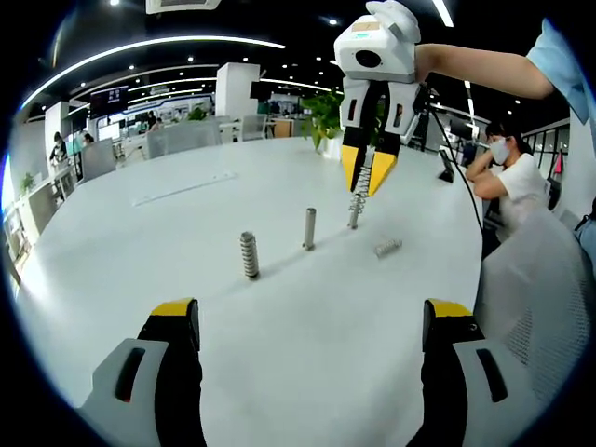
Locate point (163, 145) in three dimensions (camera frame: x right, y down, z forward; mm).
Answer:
(-767, -389, 806)

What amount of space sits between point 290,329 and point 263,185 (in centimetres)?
35.7

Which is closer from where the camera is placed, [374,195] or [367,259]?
[367,259]

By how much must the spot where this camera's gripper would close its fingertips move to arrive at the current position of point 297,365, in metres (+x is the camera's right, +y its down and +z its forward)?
(-0.010, 0.061, 0.011)

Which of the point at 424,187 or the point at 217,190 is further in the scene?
the point at 424,187

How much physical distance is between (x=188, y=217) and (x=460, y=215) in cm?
61.8

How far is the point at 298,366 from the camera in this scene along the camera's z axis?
0.13m

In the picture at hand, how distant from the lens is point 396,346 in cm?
13.9

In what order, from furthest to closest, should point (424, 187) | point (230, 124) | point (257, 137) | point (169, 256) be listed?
point (257, 137) → point (230, 124) → point (424, 187) → point (169, 256)

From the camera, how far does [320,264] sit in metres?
0.24

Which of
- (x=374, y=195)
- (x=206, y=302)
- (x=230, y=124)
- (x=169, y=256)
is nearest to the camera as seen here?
(x=206, y=302)

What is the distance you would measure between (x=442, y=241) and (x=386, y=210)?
13.2 cm

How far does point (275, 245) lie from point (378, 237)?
161 mm

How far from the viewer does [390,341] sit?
14.5 cm

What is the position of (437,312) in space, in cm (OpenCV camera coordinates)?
(6.8, 4.9, 7.7)

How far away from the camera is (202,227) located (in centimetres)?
28.7

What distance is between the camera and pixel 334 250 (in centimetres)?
26.4

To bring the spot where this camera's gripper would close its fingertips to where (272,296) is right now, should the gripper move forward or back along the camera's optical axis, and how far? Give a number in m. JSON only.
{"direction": "forward", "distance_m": 0.074}

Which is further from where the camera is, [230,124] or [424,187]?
[230,124]

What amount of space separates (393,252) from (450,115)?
21.343 feet

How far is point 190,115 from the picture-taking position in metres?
2.54

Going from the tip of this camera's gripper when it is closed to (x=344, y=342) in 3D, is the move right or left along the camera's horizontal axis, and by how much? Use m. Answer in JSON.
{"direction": "right", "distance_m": 0.030}

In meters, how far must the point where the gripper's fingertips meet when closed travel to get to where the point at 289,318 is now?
0.07

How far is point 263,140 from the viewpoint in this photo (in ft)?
3.76

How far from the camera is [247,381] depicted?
108 millimetres

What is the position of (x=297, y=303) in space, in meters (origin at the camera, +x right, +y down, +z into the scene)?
(-0.008, 0.086, 0.185)

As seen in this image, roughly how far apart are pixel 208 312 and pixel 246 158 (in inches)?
24.97
